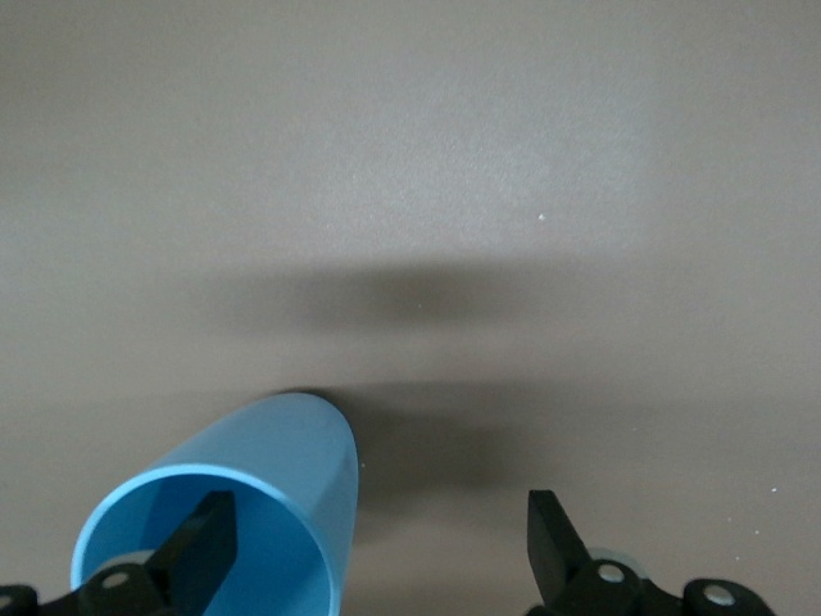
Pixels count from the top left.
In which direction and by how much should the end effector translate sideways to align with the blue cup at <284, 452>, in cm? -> 3.5 cm left
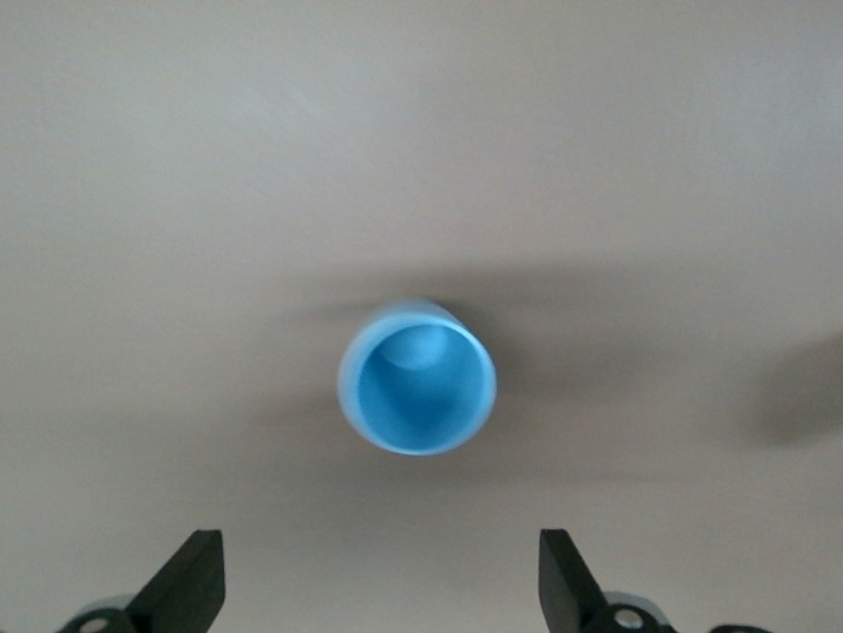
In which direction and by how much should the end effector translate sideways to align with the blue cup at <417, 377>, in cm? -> 1.0 cm right
